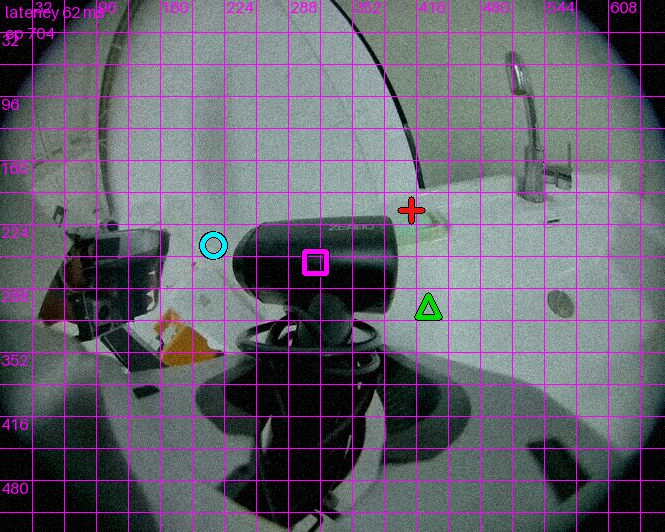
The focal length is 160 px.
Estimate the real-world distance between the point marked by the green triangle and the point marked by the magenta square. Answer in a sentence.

Measured point to point, the point marked by the green triangle and the point marked by the magenta square are 17.1 cm apart.

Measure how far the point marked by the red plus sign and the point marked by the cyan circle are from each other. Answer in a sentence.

The vector from the point marked by the red plus sign to the point marked by the cyan circle has a length of 83.4 cm.

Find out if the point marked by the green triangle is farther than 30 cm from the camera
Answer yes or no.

No

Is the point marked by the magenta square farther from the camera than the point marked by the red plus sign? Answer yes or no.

No

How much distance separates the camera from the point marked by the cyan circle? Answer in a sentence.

The range from the camera to the point marked by the cyan circle is 65.9 cm.

